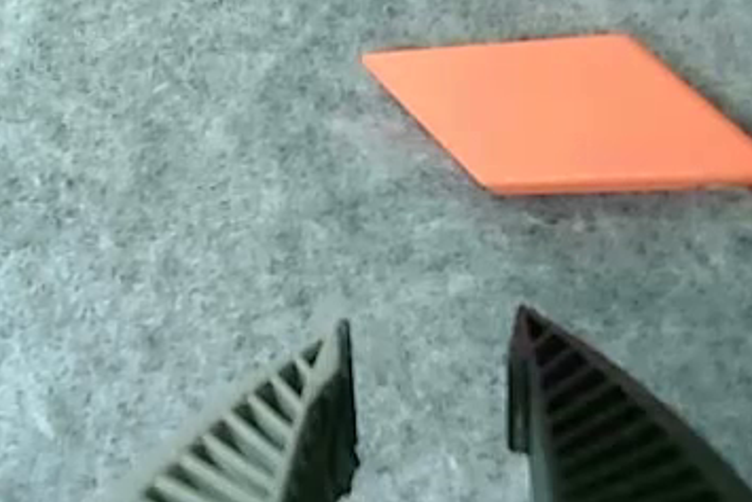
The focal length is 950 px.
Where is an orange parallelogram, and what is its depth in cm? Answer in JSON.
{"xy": [577, 115], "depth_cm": 14.9}
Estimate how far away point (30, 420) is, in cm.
18.0
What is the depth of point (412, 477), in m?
0.155
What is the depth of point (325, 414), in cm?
11.1
